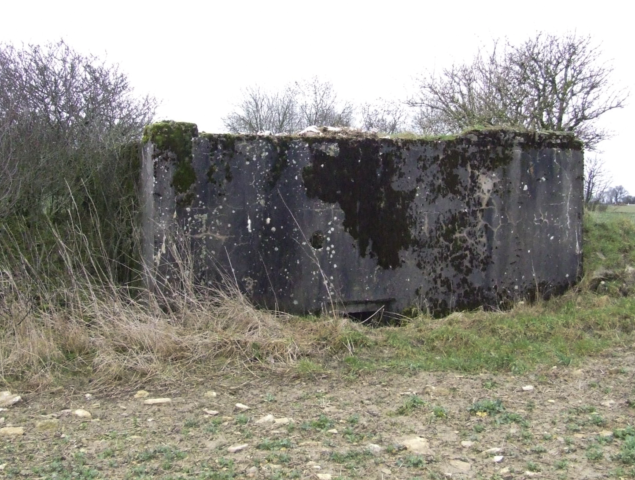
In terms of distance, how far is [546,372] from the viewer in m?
4.47

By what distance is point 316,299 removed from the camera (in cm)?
571

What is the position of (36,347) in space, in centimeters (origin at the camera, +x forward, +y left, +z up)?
(447, 192, -74)

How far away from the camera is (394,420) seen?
3.62m

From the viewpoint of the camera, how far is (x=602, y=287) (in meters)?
6.78

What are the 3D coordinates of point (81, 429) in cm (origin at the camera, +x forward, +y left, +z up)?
(353, 127, -102)

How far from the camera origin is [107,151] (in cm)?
620

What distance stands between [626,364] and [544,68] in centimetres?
1097

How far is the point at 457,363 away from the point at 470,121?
9.84 m

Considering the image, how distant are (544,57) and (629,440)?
41.6ft

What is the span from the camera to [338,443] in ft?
10.8

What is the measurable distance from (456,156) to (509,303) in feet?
5.00

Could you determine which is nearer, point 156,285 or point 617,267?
point 156,285

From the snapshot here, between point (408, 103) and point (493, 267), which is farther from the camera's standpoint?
point (408, 103)

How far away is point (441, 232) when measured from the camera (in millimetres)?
6128

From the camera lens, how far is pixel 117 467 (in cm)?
302

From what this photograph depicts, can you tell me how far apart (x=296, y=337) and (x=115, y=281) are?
6.26 feet

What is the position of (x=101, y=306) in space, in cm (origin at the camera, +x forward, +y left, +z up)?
(492, 163, -50)

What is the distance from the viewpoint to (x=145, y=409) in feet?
12.6

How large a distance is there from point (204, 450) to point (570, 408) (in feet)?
6.82

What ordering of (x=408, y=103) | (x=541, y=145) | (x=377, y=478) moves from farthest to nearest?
(x=408, y=103) → (x=541, y=145) → (x=377, y=478)

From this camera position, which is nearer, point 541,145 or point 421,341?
point 421,341

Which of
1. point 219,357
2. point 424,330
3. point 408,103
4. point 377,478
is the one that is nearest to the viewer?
point 377,478
